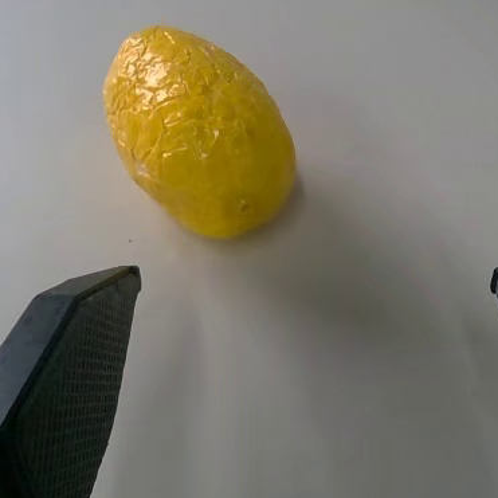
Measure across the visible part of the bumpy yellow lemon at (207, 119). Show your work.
Physical size: about 4.5 cm
Endpoints: (144, 188), (250, 72)
Size in pixels = sqrt((250 - 144)^2 + (188 - 72)^2) = 157 px
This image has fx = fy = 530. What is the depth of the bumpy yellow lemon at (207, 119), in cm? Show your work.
Distance from the camera = focal length * physical size / size in pixels = 530 * 4.5 / 157 = 15.2 cm
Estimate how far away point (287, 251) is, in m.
0.149
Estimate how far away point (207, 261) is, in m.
0.148
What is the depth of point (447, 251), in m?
0.151
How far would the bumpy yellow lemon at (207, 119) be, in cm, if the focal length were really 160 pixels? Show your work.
Distance from the camera = focal length * physical size / size in pixels = 160 * 4.5 / 157 = 4.6 cm
